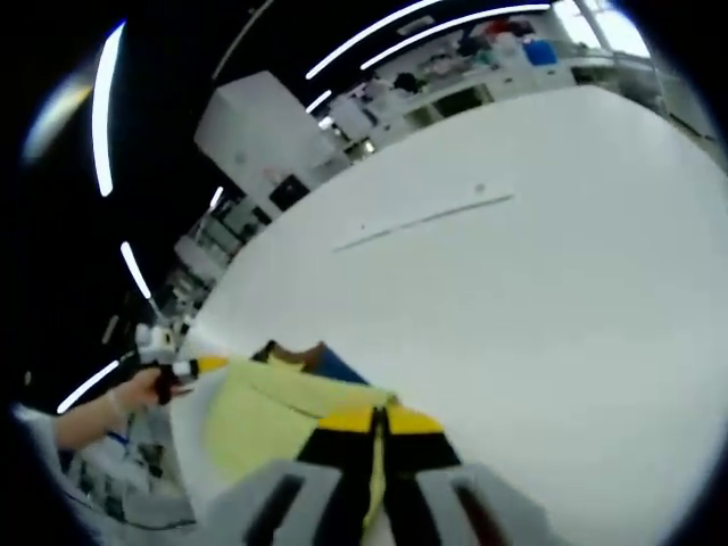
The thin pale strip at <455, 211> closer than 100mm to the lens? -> No
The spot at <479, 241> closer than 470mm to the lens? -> Yes
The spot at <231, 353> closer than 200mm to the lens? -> No
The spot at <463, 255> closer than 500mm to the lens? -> Yes
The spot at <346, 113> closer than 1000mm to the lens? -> No
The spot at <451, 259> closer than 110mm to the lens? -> No
